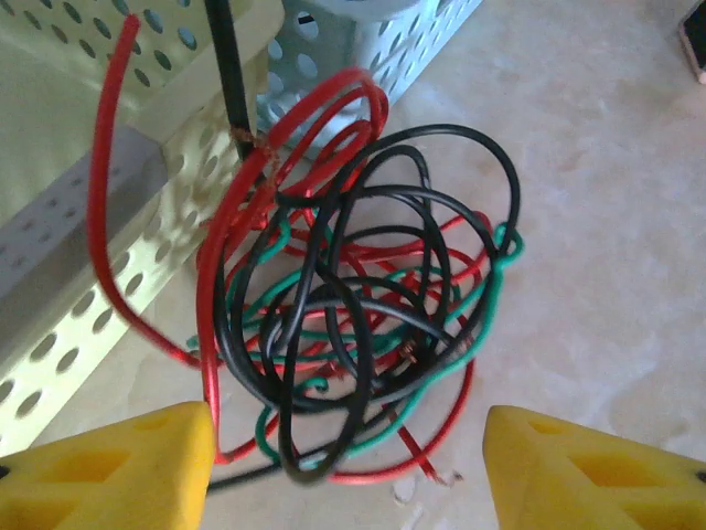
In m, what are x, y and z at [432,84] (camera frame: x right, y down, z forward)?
(0.047, -0.099, 0.234)

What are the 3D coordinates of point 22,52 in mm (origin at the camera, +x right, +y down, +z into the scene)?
(-152, -101, 202)

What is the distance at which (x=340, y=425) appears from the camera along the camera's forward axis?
15.2cm

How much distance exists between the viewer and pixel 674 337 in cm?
18.2

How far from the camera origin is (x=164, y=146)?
10.7 cm

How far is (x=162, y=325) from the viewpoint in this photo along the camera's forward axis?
6.29 inches

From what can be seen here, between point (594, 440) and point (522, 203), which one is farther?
point (522, 203)

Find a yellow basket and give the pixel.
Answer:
(99, 298)

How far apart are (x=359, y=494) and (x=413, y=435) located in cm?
2.7

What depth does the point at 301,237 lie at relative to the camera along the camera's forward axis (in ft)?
0.58

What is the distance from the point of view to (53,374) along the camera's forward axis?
0.419 ft

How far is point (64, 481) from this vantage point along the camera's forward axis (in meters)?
0.07

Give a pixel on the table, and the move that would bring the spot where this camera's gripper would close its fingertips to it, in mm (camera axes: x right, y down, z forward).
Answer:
(618,221), offset (130, -57, 113)

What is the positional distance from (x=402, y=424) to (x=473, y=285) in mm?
64

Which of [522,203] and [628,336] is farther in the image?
[522,203]

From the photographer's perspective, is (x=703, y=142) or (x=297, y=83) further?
(x=703, y=142)

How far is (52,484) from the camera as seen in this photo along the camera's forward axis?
6.1 centimetres

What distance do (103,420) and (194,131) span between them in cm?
9.9

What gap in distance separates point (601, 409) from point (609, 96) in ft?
0.59
